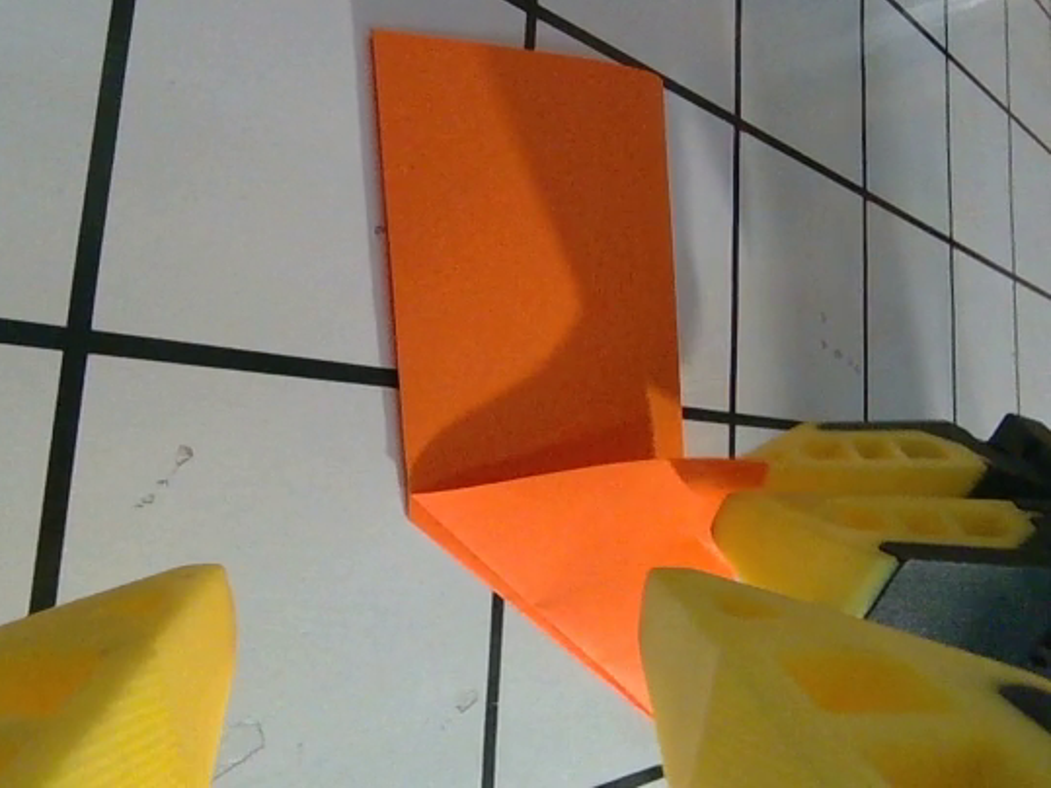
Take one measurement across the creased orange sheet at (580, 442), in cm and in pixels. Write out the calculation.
Actual size ≈ 16.1 cm
Edge pixels: (550, 55), (599, 672)
Size in pixels = √((599 − 550)² + (672 − 55)²) = 619 px
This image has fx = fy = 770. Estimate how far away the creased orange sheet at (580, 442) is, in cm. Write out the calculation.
Depth = focal length × actual size / size in pixels = 770 × 16.1 / 619 = 20.0 cm
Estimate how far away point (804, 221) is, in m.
0.286
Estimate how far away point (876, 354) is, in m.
0.318
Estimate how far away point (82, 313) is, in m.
0.128
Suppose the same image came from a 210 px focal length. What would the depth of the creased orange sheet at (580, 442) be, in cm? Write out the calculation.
Depth = focal length × actual size / size in pixels = 210 × 16.1 / 619 = 5.5 cm
